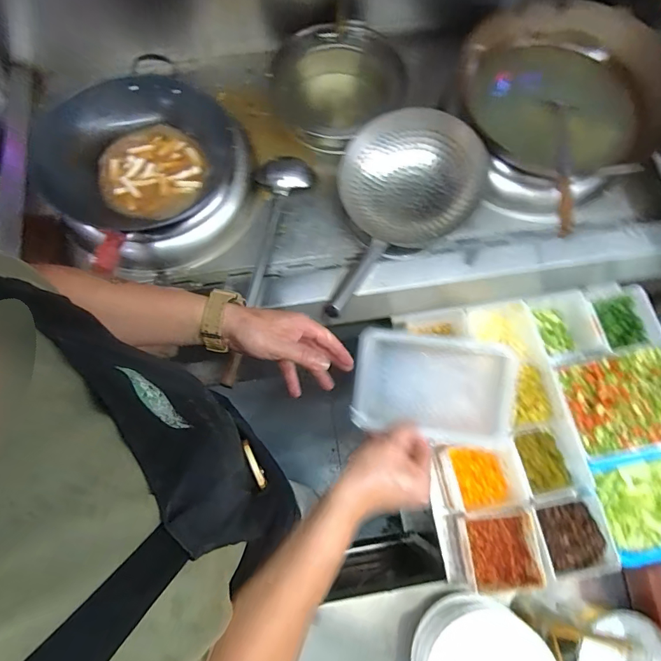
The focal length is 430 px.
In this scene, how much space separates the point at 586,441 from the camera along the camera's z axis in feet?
2.528

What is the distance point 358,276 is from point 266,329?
37.6 cm

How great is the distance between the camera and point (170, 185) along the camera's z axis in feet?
2.905

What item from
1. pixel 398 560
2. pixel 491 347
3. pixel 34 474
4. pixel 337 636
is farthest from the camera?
pixel 398 560

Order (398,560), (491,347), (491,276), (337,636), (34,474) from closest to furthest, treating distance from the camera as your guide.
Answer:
(34,474) → (491,347) → (337,636) → (491,276) → (398,560)

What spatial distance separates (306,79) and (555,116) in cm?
57.1

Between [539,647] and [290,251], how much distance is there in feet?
2.569

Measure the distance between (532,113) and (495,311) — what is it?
51.3 centimetres

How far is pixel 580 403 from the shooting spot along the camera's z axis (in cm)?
78.9

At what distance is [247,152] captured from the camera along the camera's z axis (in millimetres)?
945

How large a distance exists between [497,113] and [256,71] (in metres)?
0.585

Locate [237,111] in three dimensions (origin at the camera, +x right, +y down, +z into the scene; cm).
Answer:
(-21.7, -51.5, 101.2)

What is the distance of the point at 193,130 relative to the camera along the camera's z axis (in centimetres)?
90.3

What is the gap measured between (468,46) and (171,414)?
0.995 m

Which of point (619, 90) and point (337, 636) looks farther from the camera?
point (619, 90)

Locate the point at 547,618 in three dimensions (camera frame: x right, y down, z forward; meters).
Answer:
(0.341, 0.453, 0.678)

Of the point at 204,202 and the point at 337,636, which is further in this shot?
the point at 204,202

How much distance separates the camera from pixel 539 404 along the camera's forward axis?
78.3cm

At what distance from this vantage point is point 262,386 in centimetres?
172.0

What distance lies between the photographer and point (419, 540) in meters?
1.268

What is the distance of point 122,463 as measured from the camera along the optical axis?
0.286 metres

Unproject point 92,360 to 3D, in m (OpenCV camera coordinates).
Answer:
(-0.192, 0.024, 0.348)
